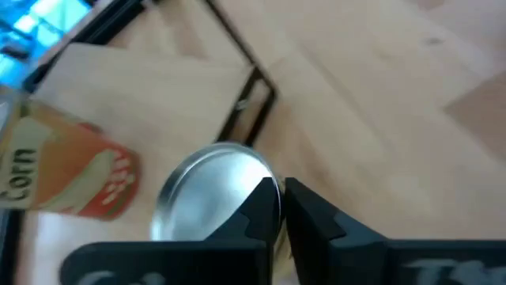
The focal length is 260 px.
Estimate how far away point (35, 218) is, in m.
0.351
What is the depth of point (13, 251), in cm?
33.7
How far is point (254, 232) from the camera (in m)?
0.062
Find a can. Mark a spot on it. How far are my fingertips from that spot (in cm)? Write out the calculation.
Where the fingertips would meet: at (279, 190), depth ≈ 11.0 cm
Can: at (69, 171), depth ≈ 16.9 cm
Forward = object depth - fingertip depth = 16.9 - 11.0 = 5.9 cm
Right of the fingertips ≈ -13.4 cm
Down from the fingertips ≈ -0.2 cm
Distance = √(forward² + right² + down²) = √(5.9² + (-13.4)² + (-0.2)²) = 14.6 cm
